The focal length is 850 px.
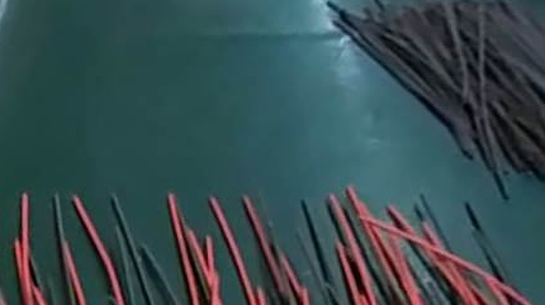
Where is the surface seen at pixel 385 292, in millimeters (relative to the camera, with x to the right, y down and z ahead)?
(37, 46, 284)

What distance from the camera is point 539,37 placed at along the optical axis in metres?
0.409

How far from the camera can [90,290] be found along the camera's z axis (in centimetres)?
27.1

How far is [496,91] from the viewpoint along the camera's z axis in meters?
0.378

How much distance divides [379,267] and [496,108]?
0.111m

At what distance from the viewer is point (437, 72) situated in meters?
0.392

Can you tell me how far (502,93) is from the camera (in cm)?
37.6

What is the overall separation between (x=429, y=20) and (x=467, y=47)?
3.0 cm

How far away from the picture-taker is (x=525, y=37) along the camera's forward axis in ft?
1.334

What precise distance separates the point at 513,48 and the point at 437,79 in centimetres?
3.6

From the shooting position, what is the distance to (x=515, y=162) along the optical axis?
0.349 meters

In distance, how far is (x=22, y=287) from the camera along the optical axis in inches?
10.37

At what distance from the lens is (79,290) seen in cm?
26.8

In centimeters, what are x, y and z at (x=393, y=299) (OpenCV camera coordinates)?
(3.9, 4.8, 28.0)

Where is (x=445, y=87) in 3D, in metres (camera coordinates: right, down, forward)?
(0.073, -0.027, 0.385)
